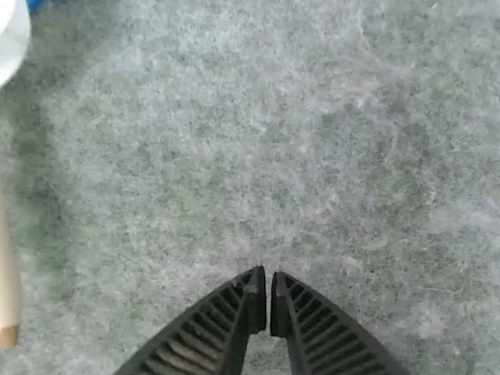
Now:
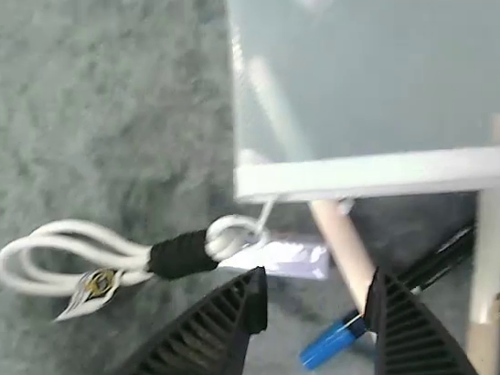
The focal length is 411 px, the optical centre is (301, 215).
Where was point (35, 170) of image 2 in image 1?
out of view
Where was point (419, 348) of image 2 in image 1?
on the gripper
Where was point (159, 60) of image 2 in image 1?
out of view
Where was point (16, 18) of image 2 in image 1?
out of view
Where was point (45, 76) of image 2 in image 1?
out of view
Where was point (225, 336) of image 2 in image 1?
on the gripper
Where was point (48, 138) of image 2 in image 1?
out of view
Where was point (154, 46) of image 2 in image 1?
out of view
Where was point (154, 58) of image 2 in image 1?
out of view
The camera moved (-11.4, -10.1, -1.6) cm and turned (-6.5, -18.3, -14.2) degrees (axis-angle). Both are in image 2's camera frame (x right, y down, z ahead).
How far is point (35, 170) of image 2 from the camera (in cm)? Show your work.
Same point in image 1: out of view, so can't triangulate
Estimated depth ≈ 22.1 cm
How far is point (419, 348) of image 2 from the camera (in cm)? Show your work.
Same point in image 1: it moves with the camera, so can't triangulate
Estimated depth ≈ 9.6 cm
